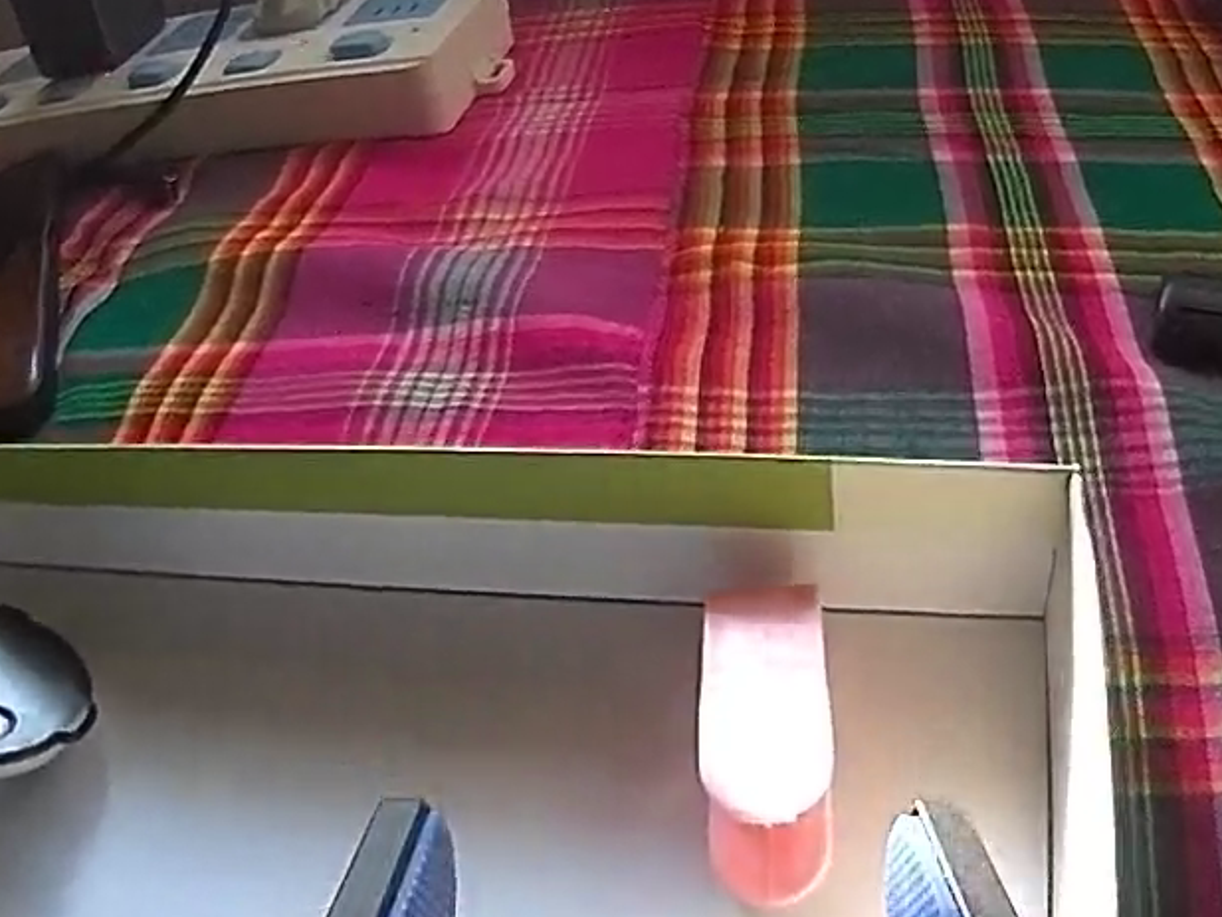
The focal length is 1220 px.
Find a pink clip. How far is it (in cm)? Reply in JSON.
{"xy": [761, 640], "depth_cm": 17.7}
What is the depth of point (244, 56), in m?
0.37
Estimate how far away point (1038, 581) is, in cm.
19.2
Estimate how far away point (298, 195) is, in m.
0.34
